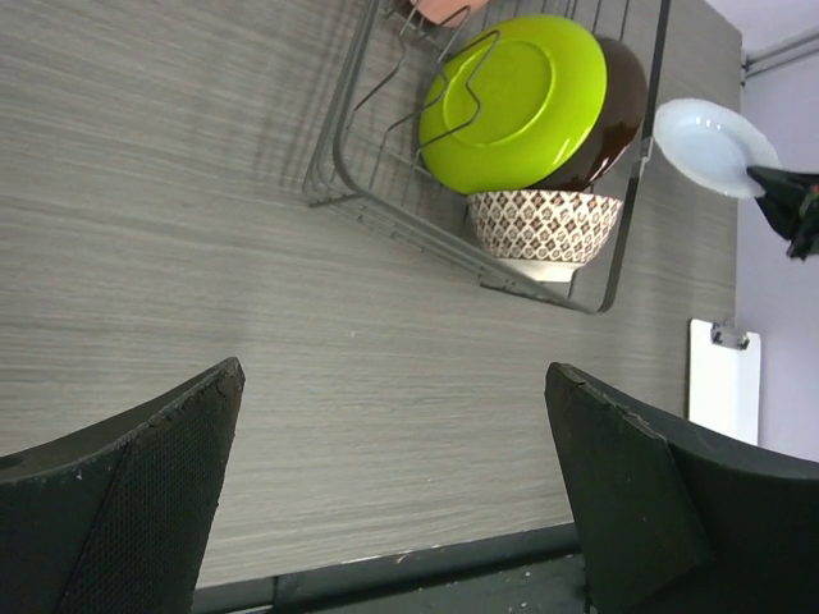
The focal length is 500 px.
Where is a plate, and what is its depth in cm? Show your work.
Position in the image: (532, 69)
Edge pixels: (439, 179), (586, 31)
Apparent span = √((586 - 439)² + (179 - 31)²) = 209 px
True span ≈ 14.7 cm
Distance = focal length · true span / apparent span = 500 · 14.7 / 209 = 35.2 cm
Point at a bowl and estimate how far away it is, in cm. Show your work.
Position in the image: (544, 233)
Edge pixels: (476, 232), (606, 238)
Apparent span = √((606 - 476)² + (238 - 232)²) = 130 px
True span ≈ 9.4 cm
Distance = focal length · true span / apparent span = 500 · 9.4 / 130 = 36.2 cm
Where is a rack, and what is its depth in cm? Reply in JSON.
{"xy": [367, 173], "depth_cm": 40.0}
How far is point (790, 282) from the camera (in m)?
0.770
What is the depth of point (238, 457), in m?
0.338
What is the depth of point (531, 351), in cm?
49.7
